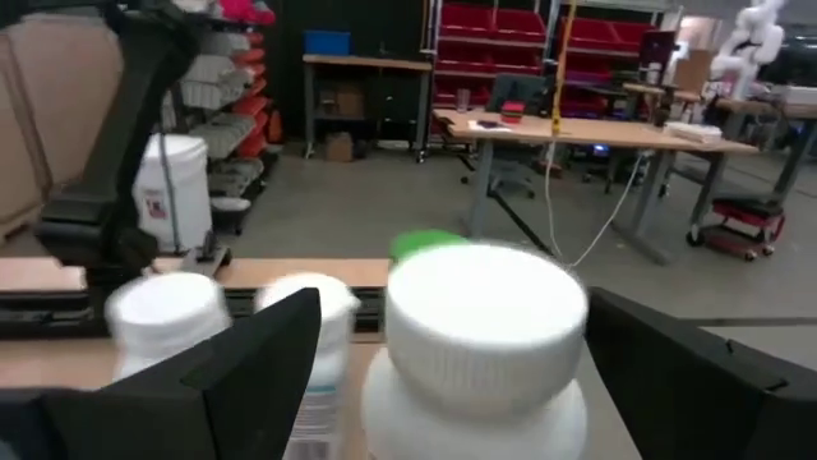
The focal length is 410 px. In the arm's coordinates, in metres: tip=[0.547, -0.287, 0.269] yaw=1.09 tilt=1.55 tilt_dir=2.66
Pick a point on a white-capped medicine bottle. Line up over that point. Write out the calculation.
White-capped medicine bottle: pixel (472, 391)
Going straight down, the gripper lands at: (450, 302)
Offset right in the image ≈ 0.002 m
Offset up in the image ≈ -0.032 m
Image right, in the arm's axes = (cos(yaw), sin(yaw)) = (cos(1.09), sin(1.09)) = (0.462, 0.887)
Image up, in the arm's axes = (-sin(yaw), cos(yaw)) = (-0.887, 0.462)
Move = offset right × image right + offset up × image up = 0.002 × (0.462, 0.887) + (-0.032) × (-0.887, 0.462) = (0.029, -0.013) m
Target = tip + move = (0.547, -0.287) + (0.029, -0.013) = (0.576, -0.300) m
Distance to move = √(0.029² + (-0.013)²) = 0.032 m
Lined up before moving (within 0.02 m)? 0.032 ≥ 0.02, so no
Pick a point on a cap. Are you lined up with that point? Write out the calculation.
Cap: pixel (487, 306)
Going straight down, the gripper lands at: (450, 302)
Offset right in the image ≈ 0.006 m
Offset up in the image ≈ -0.020 m
Image right, in the arm's axes = (cos(yaw), sin(yaw)) = (cos(1.09), sin(1.09)) = (0.462, 0.887)
Image up, in the arm's axes = (-sin(yaw), cos(yaw)) = (-0.887, 0.462)
Move = offset right × image right + offset up × image up = 0.006 × (0.462, 0.887) + (-0.020) × (-0.887, 0.462) = (0.021, -0.004) m
Target = tip + move = (0.547, -0.287) + (0.021, -0.004) = (0.568, -0.291) m
Distance to move = √(0.021² + (-0.004)²) = 0.021 m
Lined up (within 0.02 m)? 0.021 ≥ 0.02, so no
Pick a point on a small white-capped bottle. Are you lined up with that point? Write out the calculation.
Small white-capped bottle: pixel (166, 311)
Going straight down, the gripper lands at: (450, 302)
Offset right in the image ≈ -0.106 m
Offset up in the image ≈ 0.047 m (as if seen from straight overhead; perspective puts the point's pixel below the landing spot)
Image right, in the arm's axes = (cos(yaw), sin(yaw)) = (cos(1.09), sin(1.09)) = (0.462, 0.887)
Image up, in the arm's axes = (-sin(yaw), cos(yaw)) = (-0.887, 0.462)
Move = offset right × image right + offset up × image up = -0.106 × (0.462, 0.887) + 0.047 × (-0.887, 0.462) = (-0.091, -0.072) m
Target = tip + move = (0.547, -0.287) + (-0.091, -0.072) = (0.456, -0.359) m
Distance to move = √((-0.091)² + (-0.072)²) = 0.116 m
Lined up (within 0.02 m)? 0.116 ≥ 0.02, so no
